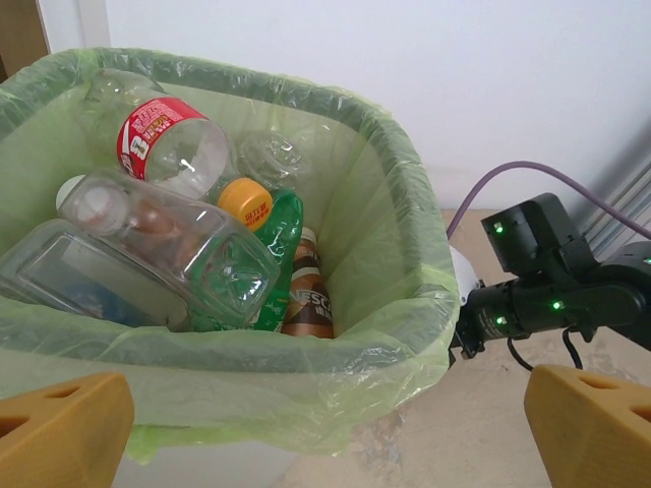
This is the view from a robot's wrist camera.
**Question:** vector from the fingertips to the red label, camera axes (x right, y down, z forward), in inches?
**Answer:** (-3.8, -4.2, 5.4)

